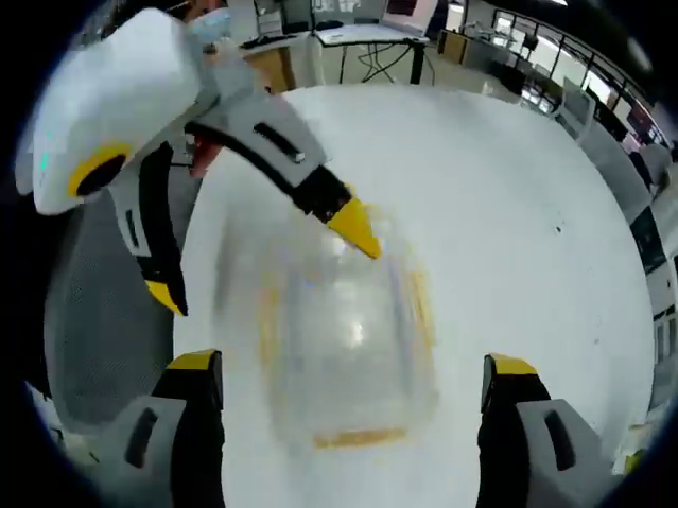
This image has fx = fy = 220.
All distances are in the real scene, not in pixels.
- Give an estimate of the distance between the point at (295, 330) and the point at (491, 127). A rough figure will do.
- 56 cm
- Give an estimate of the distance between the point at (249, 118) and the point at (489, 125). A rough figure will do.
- 54 cm
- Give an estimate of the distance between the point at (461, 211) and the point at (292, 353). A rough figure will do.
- 26 cm
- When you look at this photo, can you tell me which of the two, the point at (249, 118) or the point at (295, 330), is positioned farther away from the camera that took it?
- the point at (295, 330)
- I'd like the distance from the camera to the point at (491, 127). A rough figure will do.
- 37 cm
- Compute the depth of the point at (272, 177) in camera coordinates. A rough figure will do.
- 10 cm
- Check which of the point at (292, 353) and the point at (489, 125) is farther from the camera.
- the point at (489, 125)
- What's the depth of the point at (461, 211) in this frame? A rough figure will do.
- 26 cm
